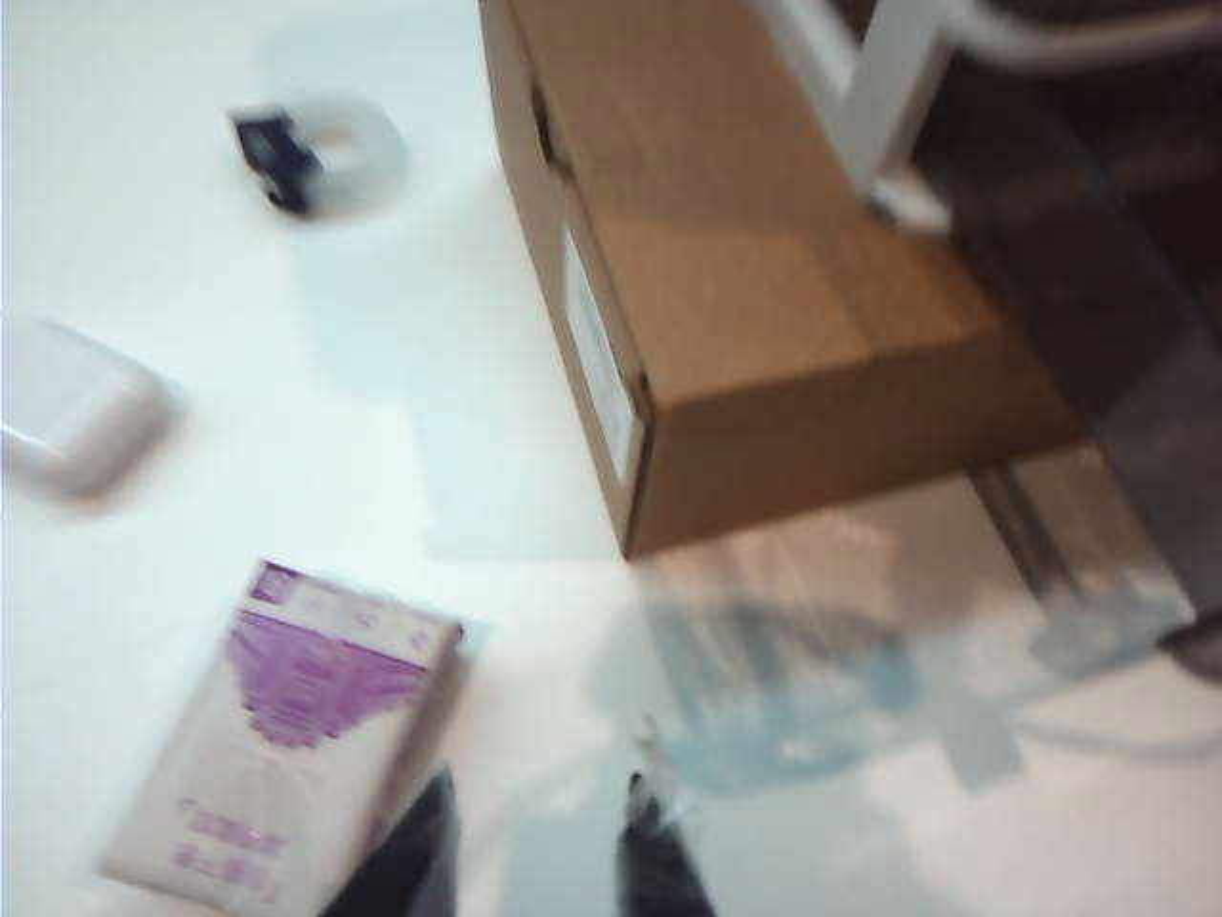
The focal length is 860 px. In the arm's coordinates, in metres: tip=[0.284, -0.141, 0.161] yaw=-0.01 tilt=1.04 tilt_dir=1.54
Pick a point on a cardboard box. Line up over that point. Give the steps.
Cardboard box: pixel (778, 354)
Where the gripper would land: (561, 898)
Gap right in the picture ~ 0.041 m
Gap up in the picture ~ 0.097 m
Picture right, in the arm's axes = (cos(yaw), sin(yaw)) = (cos(-0.01), sin(-0.01)) = (1.000, -0.010)
Picture up, in the arm's axes = (-sin(yaw), cos(yaw)) = (0.010, 1.000)
Move = gap right * picture right + gap up * picture up = 0.041 * (1.000, -0.010) + 0.097 * (0.010, 1.000) = (0.042, 0.097) m
Target = tip + move = (0.284, -0.141) + (0.042, 0.097) = (0.326, -0.044) m
Distance to move = sqrt(0.042**2 + 0.097**2) = 0.106 m
Lined up before the move (within 0.02 m)? 0.106 >= 0.02, so no
